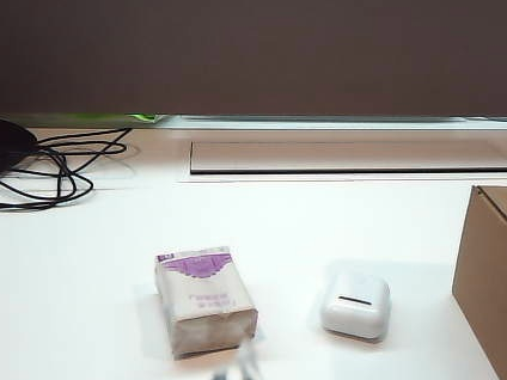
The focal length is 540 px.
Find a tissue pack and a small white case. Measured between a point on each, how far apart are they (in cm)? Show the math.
Tissue pack: at (203, 300), depth ≈ 32.6 cm
Small white case: at (358, 305), depth ≈ 34.4 cm
Difference in the image plane ≈ 9.5 cm
Depth difference = 34.4 - 32.6 = 1.8 cm
Total distance = √(difference in the image plane² + depth difference²) = √(9.5² + 1.8²) = 9.7 cm
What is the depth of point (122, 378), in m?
0.31
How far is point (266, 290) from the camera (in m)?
0.39
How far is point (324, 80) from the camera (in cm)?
64.6
